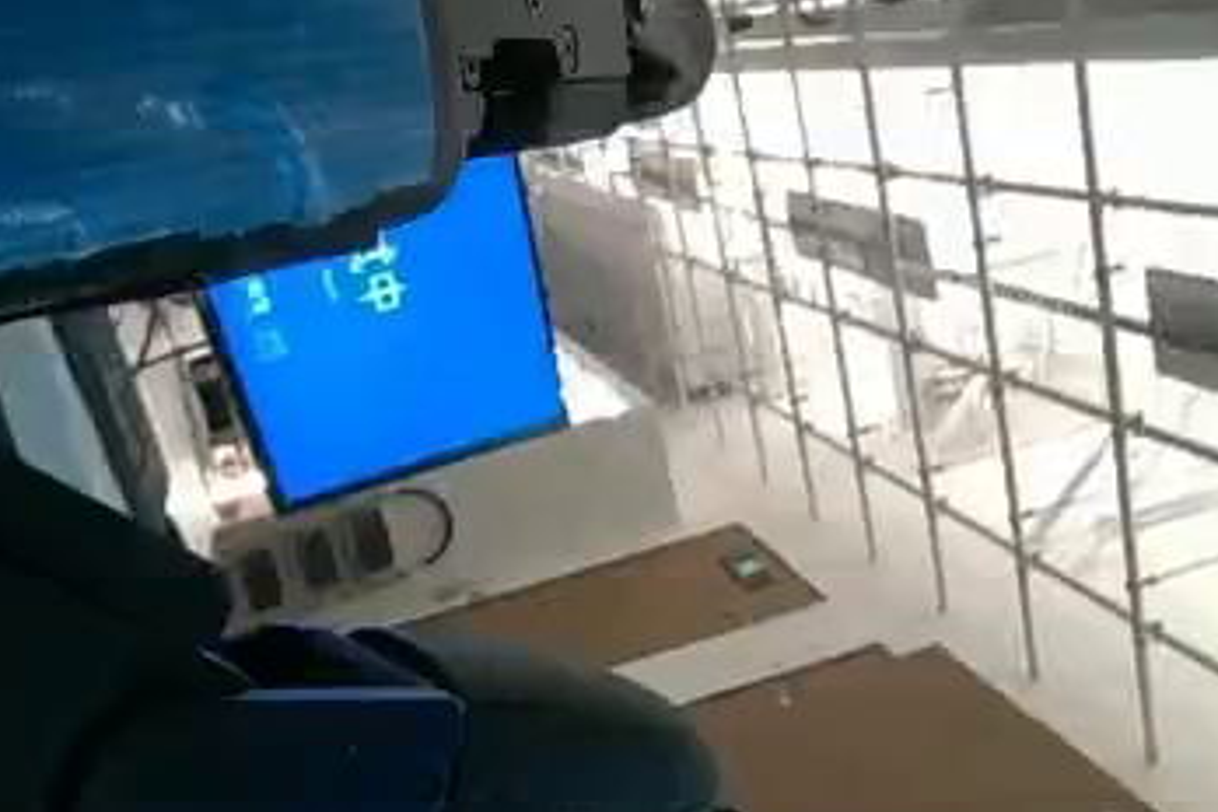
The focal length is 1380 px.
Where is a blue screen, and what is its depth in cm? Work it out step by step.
Pixel: (393, 337)
Edge pixels: (236, 387), (542, 285)
Apparent span = √((542 - 236)² + (387 - 285)²) = 323 px
True span ≈ 33.6 cm
Depth = focal length · true span / apparent span = 1380 · 33.6 / 323 = 143.6 cm
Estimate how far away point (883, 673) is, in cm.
366.8
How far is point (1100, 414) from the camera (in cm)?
356.3
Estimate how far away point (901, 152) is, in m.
4.02
